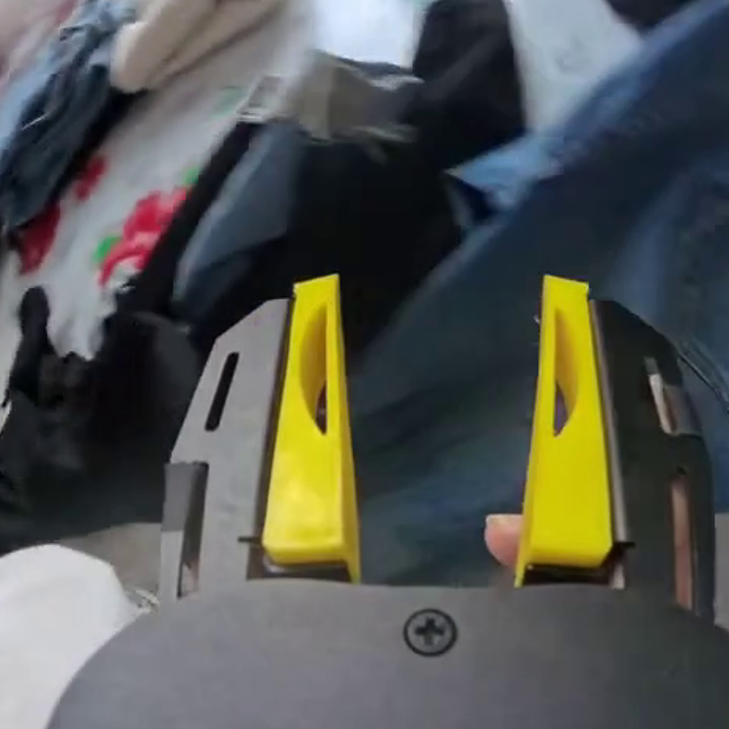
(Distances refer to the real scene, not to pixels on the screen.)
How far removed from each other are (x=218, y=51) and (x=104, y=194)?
26.2cm

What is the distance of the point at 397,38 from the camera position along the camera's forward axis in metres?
0.370

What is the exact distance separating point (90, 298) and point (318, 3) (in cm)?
47.9

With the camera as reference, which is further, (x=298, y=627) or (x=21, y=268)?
(x=21, y=268)

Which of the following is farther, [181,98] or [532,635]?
[181,98]

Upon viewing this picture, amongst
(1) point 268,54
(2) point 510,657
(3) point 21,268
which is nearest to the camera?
(2) point 510,657

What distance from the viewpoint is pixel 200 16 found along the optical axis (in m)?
0.435

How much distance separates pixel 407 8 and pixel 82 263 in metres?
0.537

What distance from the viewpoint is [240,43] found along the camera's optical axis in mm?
481

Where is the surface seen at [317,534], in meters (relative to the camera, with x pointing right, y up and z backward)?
(-0.008, -0.027, -0.069)

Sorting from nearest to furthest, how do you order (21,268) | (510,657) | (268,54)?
(510,657)
(268,54)
(21,268)

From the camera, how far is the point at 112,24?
467 millimetres

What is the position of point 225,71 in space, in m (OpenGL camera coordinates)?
(-0.191, 0.370, -0.480)

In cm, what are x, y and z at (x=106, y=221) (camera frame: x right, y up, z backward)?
(-36.5, 18.4, -54.0)

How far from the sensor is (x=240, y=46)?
0.480 metres

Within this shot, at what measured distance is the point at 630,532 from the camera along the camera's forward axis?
0.061 m

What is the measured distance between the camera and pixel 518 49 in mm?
312

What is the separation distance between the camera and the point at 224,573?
6.6cm

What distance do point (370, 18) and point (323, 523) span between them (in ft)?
1.693

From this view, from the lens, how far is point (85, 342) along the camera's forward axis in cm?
51.4

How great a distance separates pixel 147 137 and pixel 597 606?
0.684 m
